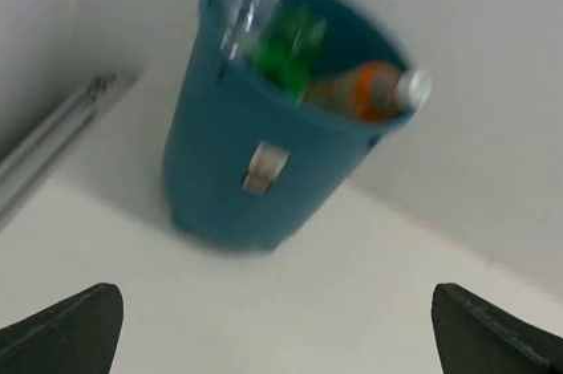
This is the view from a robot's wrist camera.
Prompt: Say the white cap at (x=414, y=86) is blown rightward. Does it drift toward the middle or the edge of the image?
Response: the edge

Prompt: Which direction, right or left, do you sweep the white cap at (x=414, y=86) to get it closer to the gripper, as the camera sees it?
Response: left

